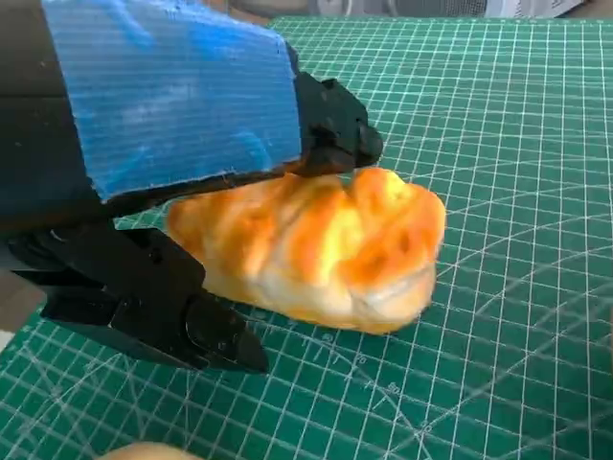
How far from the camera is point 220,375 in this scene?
14.7cm

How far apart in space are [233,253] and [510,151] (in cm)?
14.5

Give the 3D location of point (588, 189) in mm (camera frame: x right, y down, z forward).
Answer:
(125, -19, 164)

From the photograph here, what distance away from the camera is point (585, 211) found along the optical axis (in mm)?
158

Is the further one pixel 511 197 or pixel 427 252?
pixel 511 197

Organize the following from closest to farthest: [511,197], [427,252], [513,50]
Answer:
[427,252] → [511,197] → [513,50]

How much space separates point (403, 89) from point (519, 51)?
7.8cm

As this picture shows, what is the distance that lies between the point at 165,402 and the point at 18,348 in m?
0.082

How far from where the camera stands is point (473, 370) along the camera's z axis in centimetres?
13.1

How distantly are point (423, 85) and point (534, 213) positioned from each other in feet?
0.349

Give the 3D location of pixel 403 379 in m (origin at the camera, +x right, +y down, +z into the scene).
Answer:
(0.035, 0.052, 0.134)

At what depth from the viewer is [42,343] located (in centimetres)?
17.0

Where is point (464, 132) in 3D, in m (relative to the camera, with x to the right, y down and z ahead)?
(0.084, -0.053, 0.198)

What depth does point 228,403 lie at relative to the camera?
0.140m

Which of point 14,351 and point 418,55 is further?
point 418,55

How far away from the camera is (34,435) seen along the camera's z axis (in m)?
0.146

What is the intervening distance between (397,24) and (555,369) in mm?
251

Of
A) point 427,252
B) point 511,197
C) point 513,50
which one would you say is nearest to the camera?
point 427,252

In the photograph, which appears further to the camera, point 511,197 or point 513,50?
point 513,50

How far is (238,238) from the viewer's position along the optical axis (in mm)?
131

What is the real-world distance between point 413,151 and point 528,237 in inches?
2.74

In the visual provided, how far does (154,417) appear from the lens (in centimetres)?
14.2

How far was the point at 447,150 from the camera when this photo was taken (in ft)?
0.630
